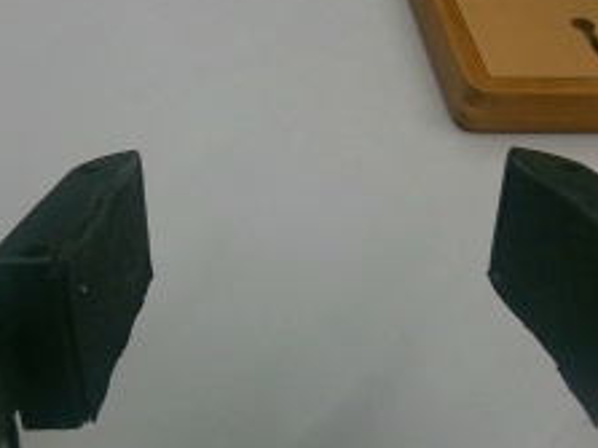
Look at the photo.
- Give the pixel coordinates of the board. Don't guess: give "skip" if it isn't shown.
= (x=575, y=9)
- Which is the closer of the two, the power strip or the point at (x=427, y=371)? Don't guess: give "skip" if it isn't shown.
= skip
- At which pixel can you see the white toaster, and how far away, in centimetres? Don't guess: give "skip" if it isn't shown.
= skip
